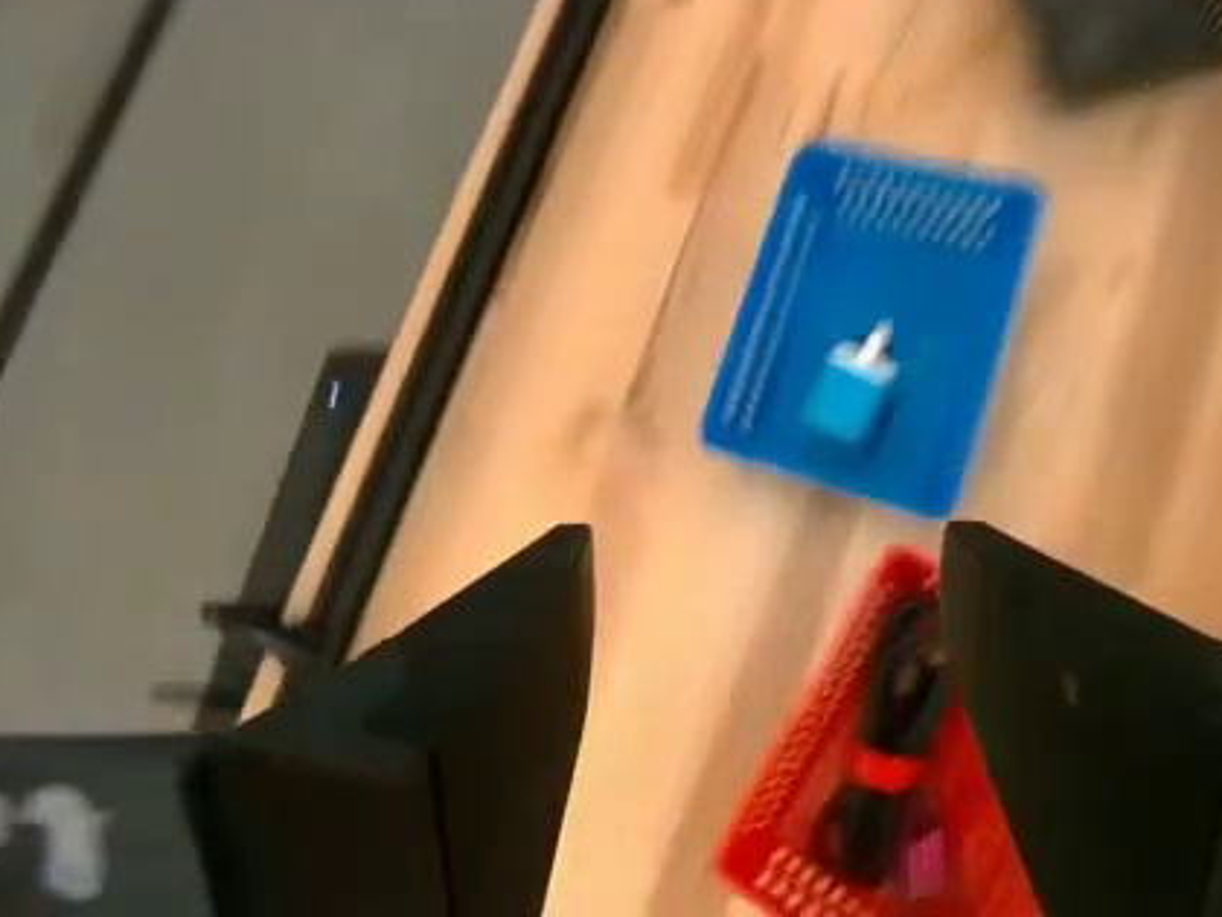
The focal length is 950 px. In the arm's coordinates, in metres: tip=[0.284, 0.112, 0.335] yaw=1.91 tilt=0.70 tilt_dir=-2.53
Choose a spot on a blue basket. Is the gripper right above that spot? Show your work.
Blue basket: at (874, 324)
Where the gripper would land: (876, 675)
Error right in the image ~ 0.006 m
Error up in the image ~ 0.168 m
Image right, in the arm's axes = (cos(yaw), sin(yaw)) = (cos(1.91), sin(1.91)) = (-0.333, 0.943)
Image up, in the arm's axes = (-sin(yaw), cos(yaw)) = (-0.943, -0.333)
Move = error right * image right + error up * image up = 0.006 * (-0.333, 0.943) + 0.168 * (-0.943, -0.333) = (-0.160, -0.050) m
Target = tip + move = (0.284, 0.112) + (-0.160, -0.050) = (0.124, 0.062) m
Distance to move = sqrt((-0.160)**2 + (-0.050)**2) = 0.168 m
Lined up (within 0.02 m)? 0.168 >= 0.02, so no
